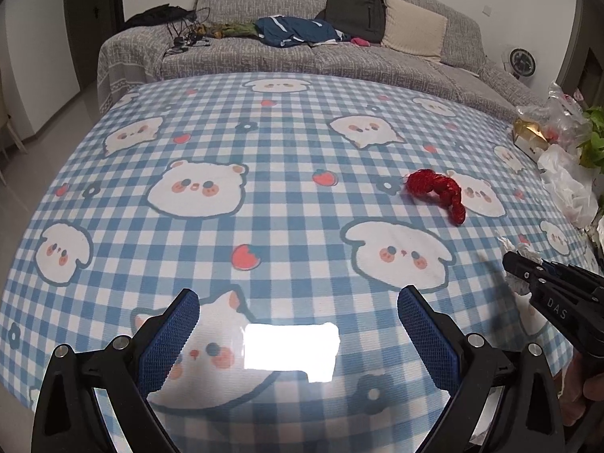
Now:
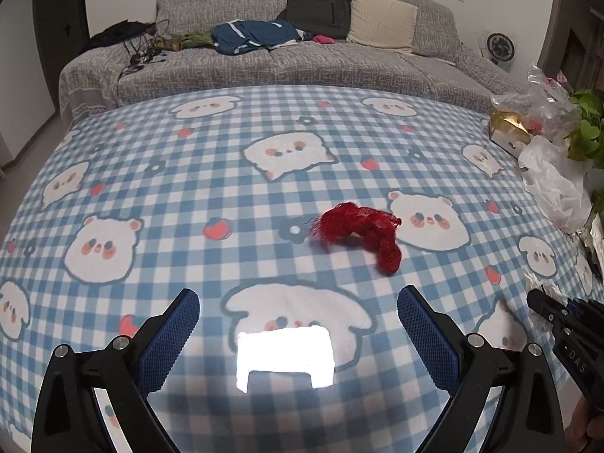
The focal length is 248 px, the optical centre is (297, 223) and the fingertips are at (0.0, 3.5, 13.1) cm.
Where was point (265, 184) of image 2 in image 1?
[356, 150]
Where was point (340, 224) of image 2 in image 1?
[424, 182]
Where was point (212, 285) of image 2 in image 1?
[330, 219]
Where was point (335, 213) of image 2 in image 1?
[419, 175]
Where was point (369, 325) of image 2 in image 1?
[451, 258]
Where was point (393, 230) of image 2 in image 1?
[460, 191]
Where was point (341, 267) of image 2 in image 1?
[425, 215]
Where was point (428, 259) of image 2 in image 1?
[480, 219]
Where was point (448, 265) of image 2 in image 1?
[494, 227]
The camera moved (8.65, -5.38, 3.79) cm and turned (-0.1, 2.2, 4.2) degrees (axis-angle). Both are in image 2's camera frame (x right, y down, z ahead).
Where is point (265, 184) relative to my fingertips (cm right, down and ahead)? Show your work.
Same point in image 1: (356, 150)
Lens distortion: small
Corrected for the turn = (356, 150) rotated by (0.1, -2.2, -4.2) degrees = (341, 146)
Parallax in x = 341 - 265 = 76 px
Pixels from centre = 341 - 297 = 44 px
Depth = (focal length * move right - pixels from centre * move ahead) / parallax = (248 * 8.65 - 44 * 3.79) / 76 = (2145.2 - 166.76) / 76 = 1978.44 / 76 = 26.0 cm
Right of the camera = (x - centre x) * depth / focal length = (265 - 297) * 26.0 / 248 = -3.4 cm
Down from the camera = (y - centre y) * depth / focal length = (184 - 223) * 26.0 / 248 = -4.1 cm
From the fingertips = (right, down, depth) - fingertips = (-3.4, -4.1, 26.0) - (0.0, 3.5, 13.1) = (-3.4, -7.6, 12.9) cm
Between the fingers? no
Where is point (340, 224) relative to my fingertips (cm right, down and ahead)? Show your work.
Same point in image 1: (424, 182)
Lens distortion: too large to triangulate
Estimated depth ≈ 20.2 cm
Right of the camera = (x - centre x) * depth / focal length = (340 - 297) * 20.2 / 248 = 3.5 cm
Down from the camera = (y - centre y) * depth / focal length = (224 - 223) * 20.2 / 248 = 0.1 cm
From the fingertips = (right, down, depth) - fingertips = (3.5, 0.1, 20.2) - (0.0, 3.5, 13.1) = (3.5, -3.4, 7.1) cm
Between the fingers? no
